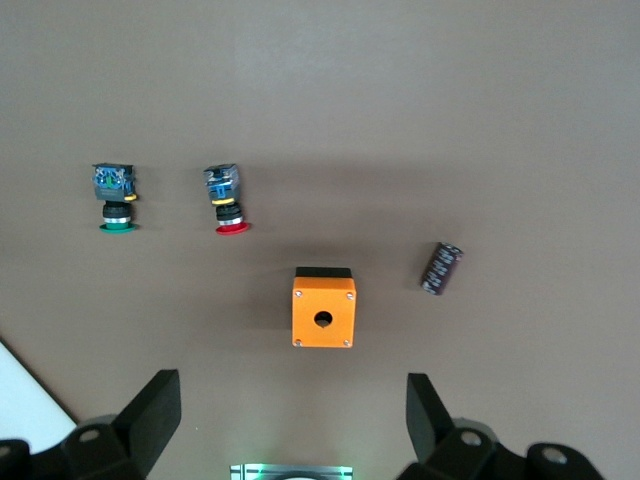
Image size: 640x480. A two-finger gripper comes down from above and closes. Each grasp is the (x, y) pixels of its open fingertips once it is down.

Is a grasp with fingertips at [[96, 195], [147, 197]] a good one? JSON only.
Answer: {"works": true}

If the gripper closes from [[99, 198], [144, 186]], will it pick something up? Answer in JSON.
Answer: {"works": true}

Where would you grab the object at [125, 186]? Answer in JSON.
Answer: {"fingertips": [[119, 157], [135, 231]]}

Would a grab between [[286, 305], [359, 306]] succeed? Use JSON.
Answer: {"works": true}

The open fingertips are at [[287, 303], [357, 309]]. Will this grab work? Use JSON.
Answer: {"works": true}

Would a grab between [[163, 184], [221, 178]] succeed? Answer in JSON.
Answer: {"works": false, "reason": "finger_hits_object"}

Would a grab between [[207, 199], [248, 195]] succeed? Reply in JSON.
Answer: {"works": true}

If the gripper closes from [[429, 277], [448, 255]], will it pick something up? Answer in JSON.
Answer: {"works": false, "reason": "too_narrow"}

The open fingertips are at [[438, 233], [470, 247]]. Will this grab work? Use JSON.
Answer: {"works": false, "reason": "slips"}

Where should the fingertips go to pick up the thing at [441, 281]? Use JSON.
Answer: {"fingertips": [[431, 297], [450, 234]]}

